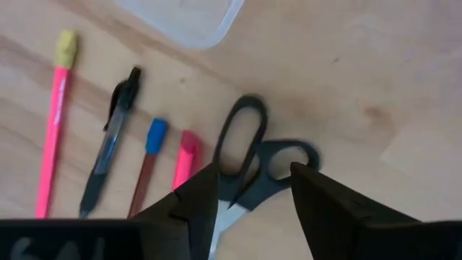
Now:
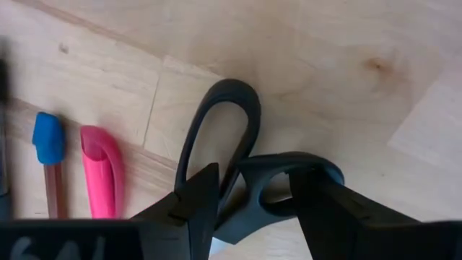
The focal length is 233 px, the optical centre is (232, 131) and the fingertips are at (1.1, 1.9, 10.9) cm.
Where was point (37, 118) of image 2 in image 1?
[153, 122]
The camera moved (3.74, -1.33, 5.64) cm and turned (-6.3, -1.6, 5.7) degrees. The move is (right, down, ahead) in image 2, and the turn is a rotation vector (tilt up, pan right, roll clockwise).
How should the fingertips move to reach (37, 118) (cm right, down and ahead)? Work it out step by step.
Same point in image 1: (153, 122)
Lens distortion: small
Without the rotation = (153, 122) rotated by (6.3, 1.6, -5.7) degrees = (158, 104)
Parallax in x = 158 - 37 = 121 px
Pixels from centre = 158 - 232 = -74 px
Depth = (focal length * move right - pixels from centre * move ahead) / parallax = (233 * 3.74 - (-74) * 5.64) / 121 = (871.42 - (-417.36)) / 121 = 1288.78 / 121 = 10.7 cm
Right of the camera = (x - centre x) * depth / focal length = (37 - 232) * 10.7 / 233 = -9.0 cm
Down from the camera = (y - centre y) * depth / focal length = (118 - 131) * 10.7 / 233 = -0.6 cm
From the fingertips = (right, down, depth) - fingertips = (-9.0, -0.6, 10.7) - (1.1, 1.9, 10.9) = (-10.1, -2.5, -0.2) cm
If I closed now, would that point be between the fingertips? no
